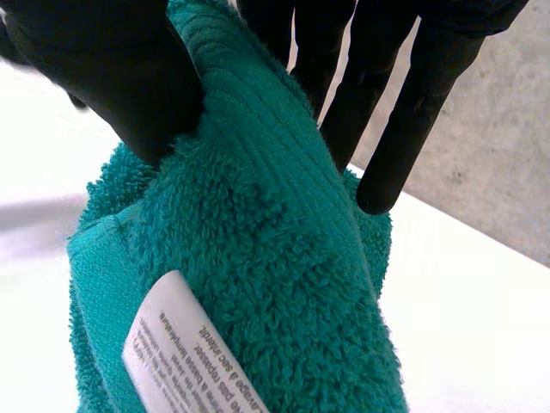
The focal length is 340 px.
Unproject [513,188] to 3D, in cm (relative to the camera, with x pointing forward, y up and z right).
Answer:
(57.0, 2.5, 41.1)

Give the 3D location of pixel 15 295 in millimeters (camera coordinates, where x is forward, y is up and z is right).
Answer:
(362, -99, -278)

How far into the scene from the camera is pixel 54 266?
0.40m

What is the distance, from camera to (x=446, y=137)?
0.61 metres

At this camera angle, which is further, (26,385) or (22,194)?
(22,194)

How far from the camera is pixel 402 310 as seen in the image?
39.3 centimetres

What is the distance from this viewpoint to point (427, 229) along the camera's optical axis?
575 millimetres

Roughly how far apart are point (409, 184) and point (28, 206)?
644 mm

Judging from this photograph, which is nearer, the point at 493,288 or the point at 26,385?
the point at 26,385

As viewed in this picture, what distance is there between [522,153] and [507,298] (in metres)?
0.24

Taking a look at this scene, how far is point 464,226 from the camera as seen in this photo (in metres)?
0.62

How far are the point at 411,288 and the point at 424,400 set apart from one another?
0.15 m

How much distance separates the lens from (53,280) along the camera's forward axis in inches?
15.06

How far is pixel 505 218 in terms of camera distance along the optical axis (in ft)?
1.94

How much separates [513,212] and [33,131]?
0.82 m

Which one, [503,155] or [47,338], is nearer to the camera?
[47,338]

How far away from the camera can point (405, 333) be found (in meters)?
0.36

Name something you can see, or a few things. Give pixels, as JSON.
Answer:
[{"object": "label", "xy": [172, 353]}, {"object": "thick green towel", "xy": [258, 258]}]
